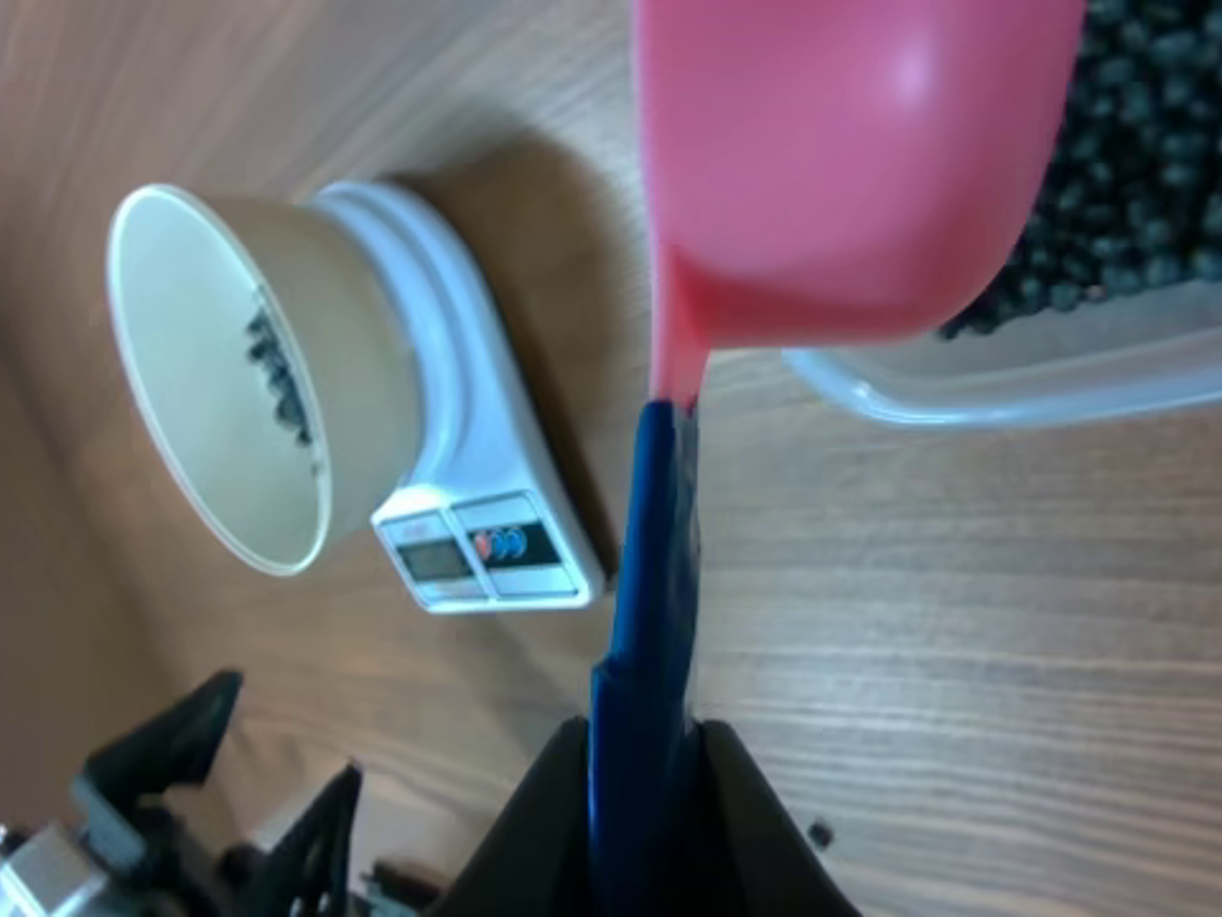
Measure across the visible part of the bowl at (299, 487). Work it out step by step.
Real span ≈ 14.5 cm
Edges: (175, 187), (353, 528)
Span in pixels = √((353 − 175)² + (528 − 187)²) = 385 px
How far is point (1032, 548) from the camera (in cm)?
25.6
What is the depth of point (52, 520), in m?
0.93
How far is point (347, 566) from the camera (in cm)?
55.9
